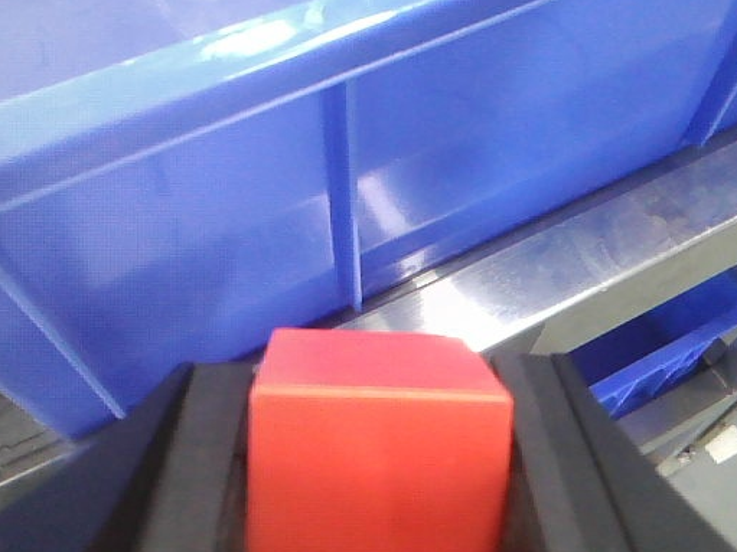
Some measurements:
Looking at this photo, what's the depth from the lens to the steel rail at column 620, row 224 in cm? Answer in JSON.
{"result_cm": 31.9}
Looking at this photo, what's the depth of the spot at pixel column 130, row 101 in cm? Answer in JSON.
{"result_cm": 16.1}
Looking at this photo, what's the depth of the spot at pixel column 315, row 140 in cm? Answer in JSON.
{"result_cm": 21.4}
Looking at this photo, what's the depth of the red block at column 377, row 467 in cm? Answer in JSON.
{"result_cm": 9.8}
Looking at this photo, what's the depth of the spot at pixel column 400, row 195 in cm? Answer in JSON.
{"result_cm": 25.9}
